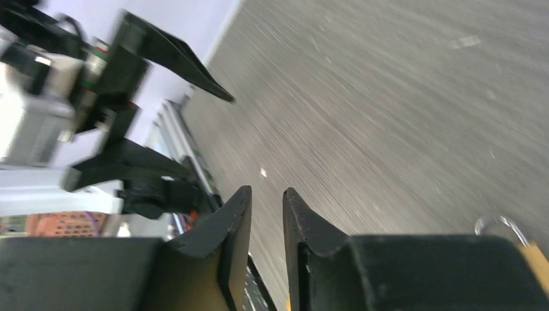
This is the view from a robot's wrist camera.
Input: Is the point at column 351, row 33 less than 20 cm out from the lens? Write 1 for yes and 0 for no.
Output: 0
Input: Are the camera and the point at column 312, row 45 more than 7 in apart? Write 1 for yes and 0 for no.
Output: 1
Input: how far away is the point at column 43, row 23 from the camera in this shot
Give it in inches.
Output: Close to 8.5 in.
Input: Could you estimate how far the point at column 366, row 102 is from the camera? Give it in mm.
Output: About 332 mm from the camera.
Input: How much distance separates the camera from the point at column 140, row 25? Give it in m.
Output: It's about 0.190 m away.
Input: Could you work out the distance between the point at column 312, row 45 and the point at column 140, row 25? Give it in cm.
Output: Best guess: 27.4 cm.
